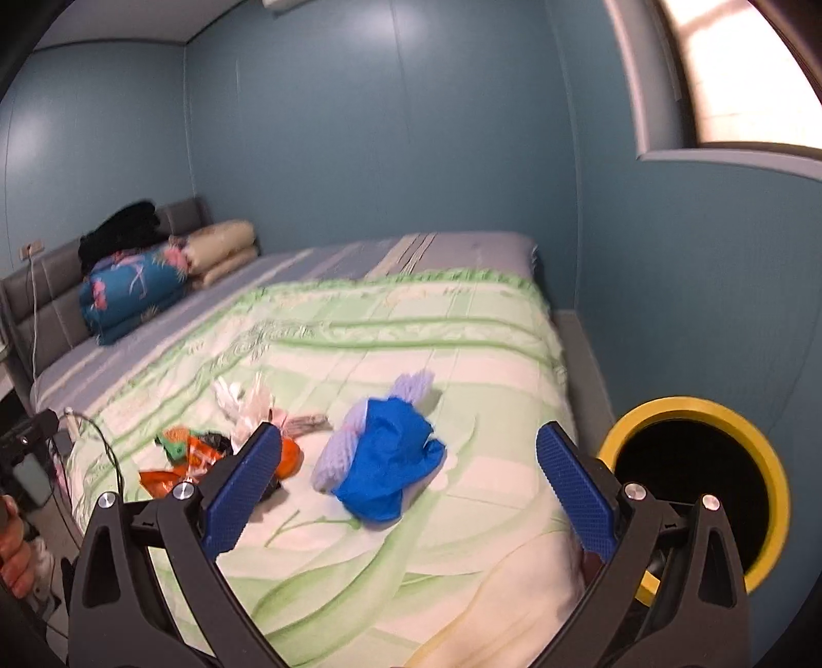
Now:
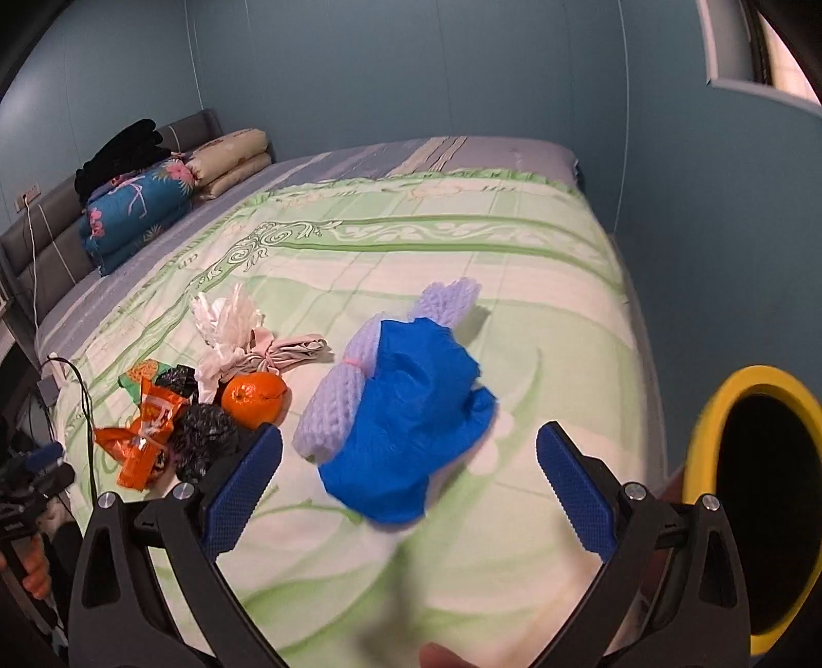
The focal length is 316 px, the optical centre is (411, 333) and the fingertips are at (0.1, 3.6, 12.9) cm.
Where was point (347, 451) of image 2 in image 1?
[349, 476]
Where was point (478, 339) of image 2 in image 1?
[435, 411]
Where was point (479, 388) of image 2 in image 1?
[432, 439]
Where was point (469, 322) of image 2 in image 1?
[427, 401]
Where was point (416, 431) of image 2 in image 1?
[392, 460]
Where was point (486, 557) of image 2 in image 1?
[443, 540]
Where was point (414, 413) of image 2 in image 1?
[390, 449]
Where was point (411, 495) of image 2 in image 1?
[392, 502]
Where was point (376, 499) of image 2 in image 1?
[370, 502]
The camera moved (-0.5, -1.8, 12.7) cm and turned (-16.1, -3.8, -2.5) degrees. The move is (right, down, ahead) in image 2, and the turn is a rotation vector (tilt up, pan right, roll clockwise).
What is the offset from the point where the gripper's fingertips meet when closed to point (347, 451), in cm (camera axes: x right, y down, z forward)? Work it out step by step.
Match in image 1: (349, 476)
Lens distortion: too large to triangulate
Depth: about 16.9 cm
Right of the camera: about -3.7 cm
Down from the camera: about 6.7 cm
Offset = (right, down, depth) - fingertips = (-3.7, 6.7, 16.9) - (0.1, 3.6, 12.9) = (-3.8, 3.1, 4.0) cm
Between the fingers? no
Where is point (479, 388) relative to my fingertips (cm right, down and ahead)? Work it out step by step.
Match in image 1: (432, 439)
Lens distortion: too large to triangulate
Depth: about 21.1 cm
Right of the camera: about 4.7 cm
Down from the camera: about 3.8 cm
Offset = (right, down, depth) - fingertips = (4.7, 3.8, 21.1) - (0.1, 3.6, 12.9) = (4.6, 0.2, 8.2) cm
Between the fingers? no
